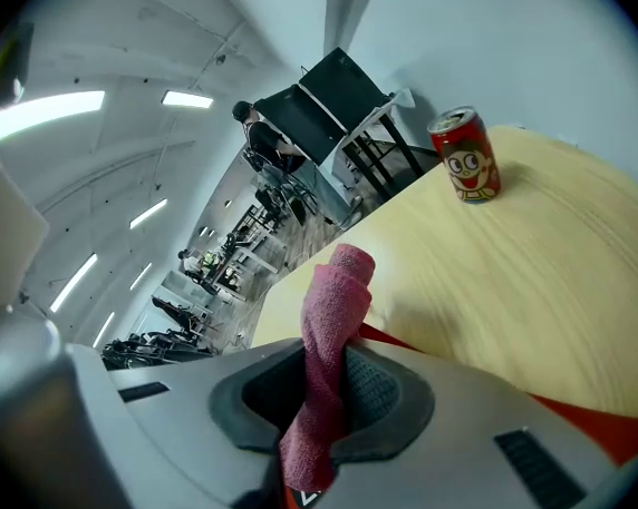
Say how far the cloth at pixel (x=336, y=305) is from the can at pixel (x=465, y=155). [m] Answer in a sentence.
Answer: Measured point to point, the cloth at pixel (x=336, y=305) and the can at pixel (x=465, y=155) are 0.164 metres apart.
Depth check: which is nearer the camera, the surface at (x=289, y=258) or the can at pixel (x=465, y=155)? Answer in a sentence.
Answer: In the depth comparison of the surface at (x=289, y=258) and the can at pixel (x=465, y=155), the closer one is the can at pixel (x=465, y=155).
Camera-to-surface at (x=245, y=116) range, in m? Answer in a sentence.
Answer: Along the camera's viewing axis, the surface at (x=245, y=116) is 1.126 metres out.
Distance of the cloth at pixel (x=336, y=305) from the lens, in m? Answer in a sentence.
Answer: The camera sees the cloth at pixel (x=336, y=305) at a depth of 0.093 metres.
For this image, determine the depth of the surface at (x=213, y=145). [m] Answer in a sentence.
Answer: In camera coordinates, the surface at (x=213, y=145) has a depth of 3.516 metres.
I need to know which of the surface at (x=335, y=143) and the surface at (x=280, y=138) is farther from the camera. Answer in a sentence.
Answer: Of the two, the surface at (x=335, y=143) and the surface at (x=280, y=138), the farther is the surface at (x=280, y=138).
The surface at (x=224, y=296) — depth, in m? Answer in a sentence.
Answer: From where the picture was taken, the surface at (x=224, y=296) is about 4.396 metres away.
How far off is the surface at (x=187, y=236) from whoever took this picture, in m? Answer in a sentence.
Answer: Looking through the camera, the surface at (x=187, y=236) is about 4.520 metres away.
